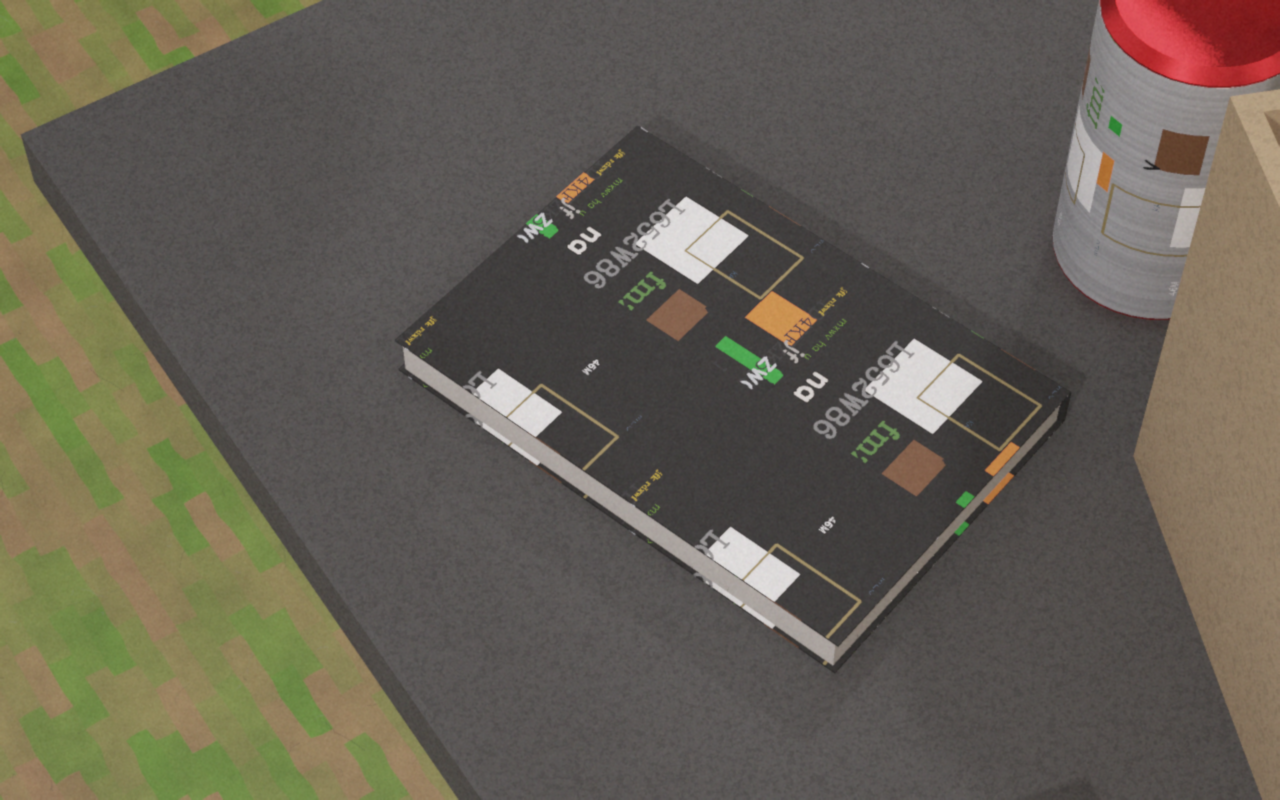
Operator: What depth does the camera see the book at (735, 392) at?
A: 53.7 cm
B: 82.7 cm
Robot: B
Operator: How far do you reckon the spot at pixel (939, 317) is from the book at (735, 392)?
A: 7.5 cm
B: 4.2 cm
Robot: A
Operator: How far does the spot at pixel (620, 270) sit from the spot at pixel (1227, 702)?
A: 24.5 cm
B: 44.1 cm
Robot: A
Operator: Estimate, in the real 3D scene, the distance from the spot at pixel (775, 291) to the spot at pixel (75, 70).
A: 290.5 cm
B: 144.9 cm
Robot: B
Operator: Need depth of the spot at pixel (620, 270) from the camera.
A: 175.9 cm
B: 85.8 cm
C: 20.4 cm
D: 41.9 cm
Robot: B
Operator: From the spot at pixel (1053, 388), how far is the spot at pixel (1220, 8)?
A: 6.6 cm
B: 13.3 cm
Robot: B
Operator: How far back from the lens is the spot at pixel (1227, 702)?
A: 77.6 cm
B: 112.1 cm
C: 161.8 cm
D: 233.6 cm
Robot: A
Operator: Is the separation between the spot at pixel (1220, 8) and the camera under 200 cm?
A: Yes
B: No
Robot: A
